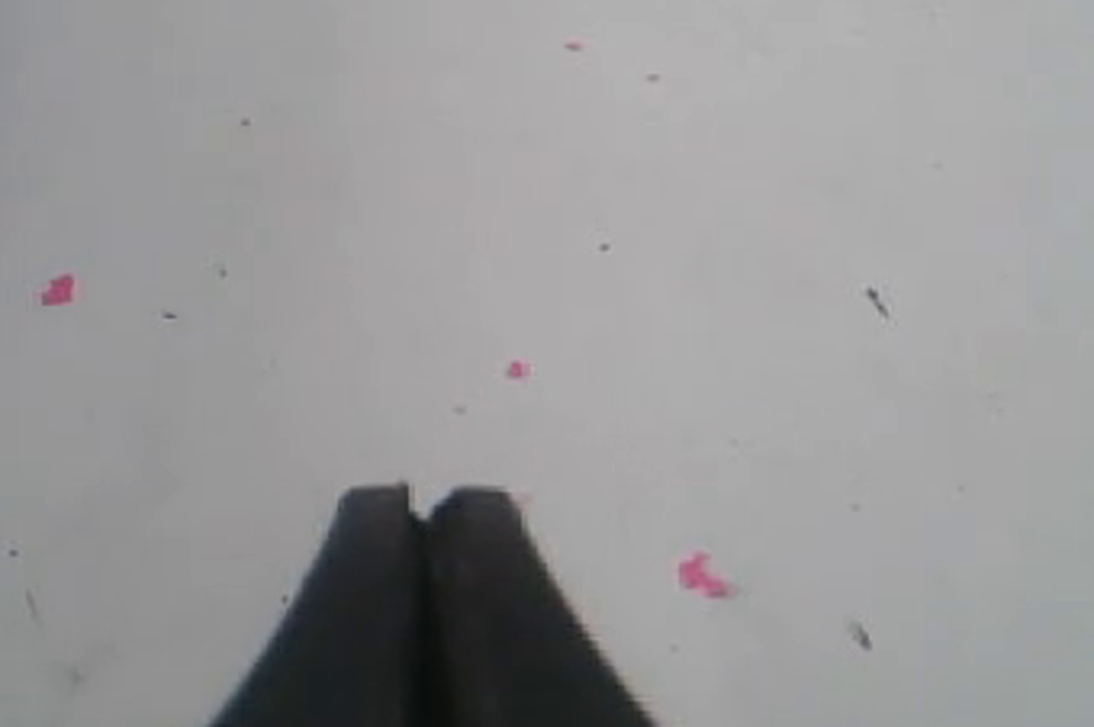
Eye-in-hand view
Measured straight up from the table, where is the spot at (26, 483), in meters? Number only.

0.000

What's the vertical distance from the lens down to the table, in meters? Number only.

0.240

